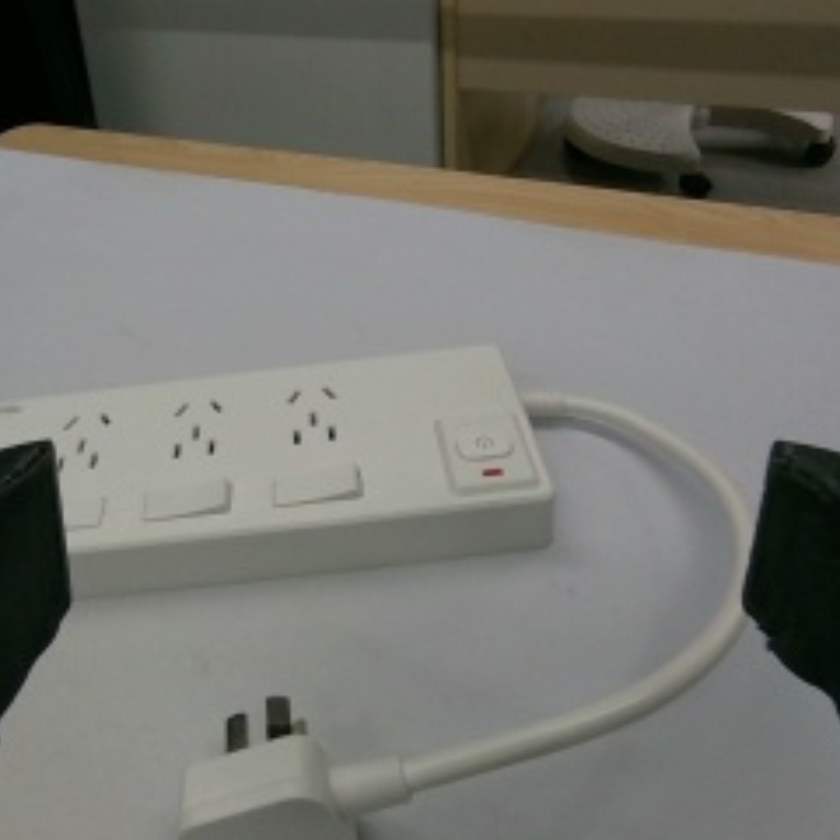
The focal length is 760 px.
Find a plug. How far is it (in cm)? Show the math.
Location: (260, 796)
Opposite edges: (190, 768), (400, 768)
Size in the image = 400 − 190 = 210 px
True size ≈ 4.9 cm
Depth = focal length × true size / size in the image = 760 × 4.9 / 210 = 17.7 cm
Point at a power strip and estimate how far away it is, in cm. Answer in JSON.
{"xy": [348, 463], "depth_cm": 26.0}
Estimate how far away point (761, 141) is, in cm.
181.0
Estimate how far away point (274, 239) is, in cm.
44.5
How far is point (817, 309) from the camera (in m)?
0.340
